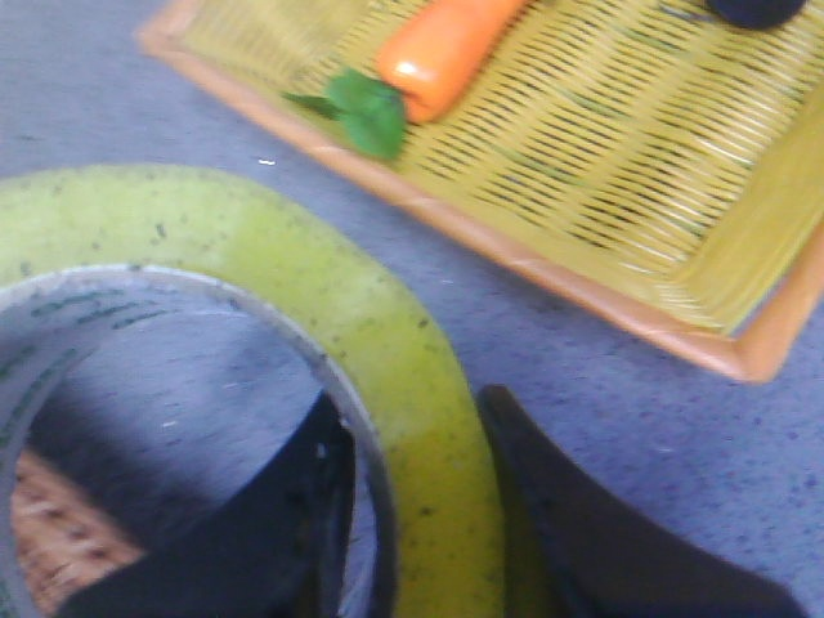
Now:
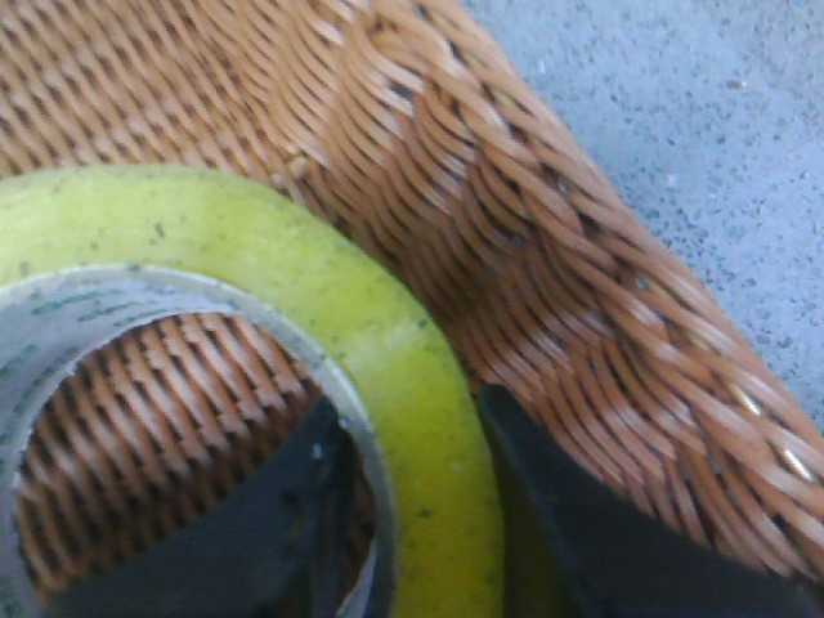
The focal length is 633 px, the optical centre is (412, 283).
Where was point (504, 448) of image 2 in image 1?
on the gripper
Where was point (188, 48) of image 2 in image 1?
out of view
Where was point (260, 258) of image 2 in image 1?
moved
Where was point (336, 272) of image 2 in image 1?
moved
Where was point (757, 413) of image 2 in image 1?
out of view
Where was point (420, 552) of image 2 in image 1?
moved
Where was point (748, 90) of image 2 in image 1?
hidden
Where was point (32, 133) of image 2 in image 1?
out of view
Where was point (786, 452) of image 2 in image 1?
out of view
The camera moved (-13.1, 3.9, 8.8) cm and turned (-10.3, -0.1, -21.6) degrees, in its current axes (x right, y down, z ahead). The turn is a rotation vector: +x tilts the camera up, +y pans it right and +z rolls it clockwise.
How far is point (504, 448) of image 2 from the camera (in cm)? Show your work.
In image 1: it moves with the camera, so can't triangulate
Depth: about 8.9 cm
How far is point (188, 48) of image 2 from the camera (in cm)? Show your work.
In image 1: out of view, so can't triangulate
Depth: about 18.5 cm
